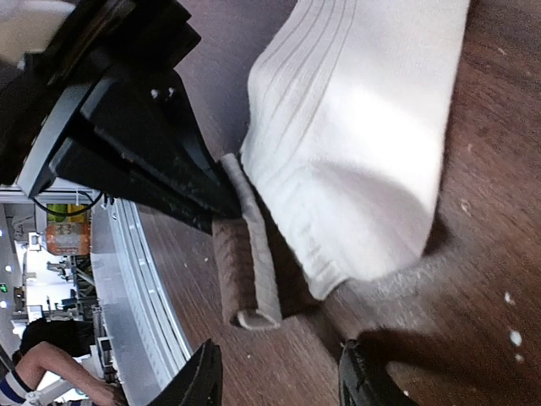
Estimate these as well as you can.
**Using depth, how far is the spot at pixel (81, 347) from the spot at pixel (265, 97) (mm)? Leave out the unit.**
2454

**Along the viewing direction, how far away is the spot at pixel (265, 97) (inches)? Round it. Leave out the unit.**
5

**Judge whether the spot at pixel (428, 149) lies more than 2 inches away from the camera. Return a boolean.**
True

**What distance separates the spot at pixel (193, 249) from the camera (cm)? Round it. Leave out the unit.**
19

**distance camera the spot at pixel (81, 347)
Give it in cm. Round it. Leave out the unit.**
167

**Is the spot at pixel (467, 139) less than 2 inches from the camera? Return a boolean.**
False

